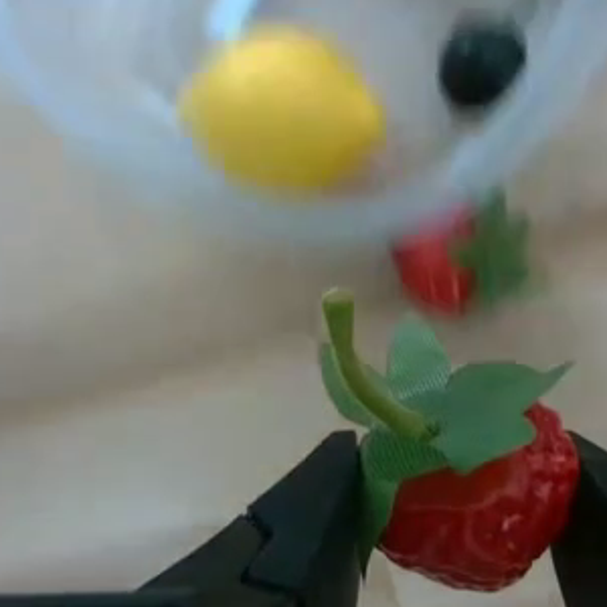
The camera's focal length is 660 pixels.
Which fits the blank to make this true, closer to or farther from: 'the yellow lemon is ___ the camera than the red strawberry at (x=474, y=525)'?
farther from
Would it be correct to say the red strawberry at (x=474, y=525) sits farther from the lens than the yellow lemon?
no
Sweeping a vertical line from the image's left edge toward its right, would it reach the red strawberry at (x=474, y=525) before the yellow lemon?
no
If a robot wrongly reported which side of the red strawberry at (x=474, y=525) the yellow lemon is on, what did it report, left or right?
right
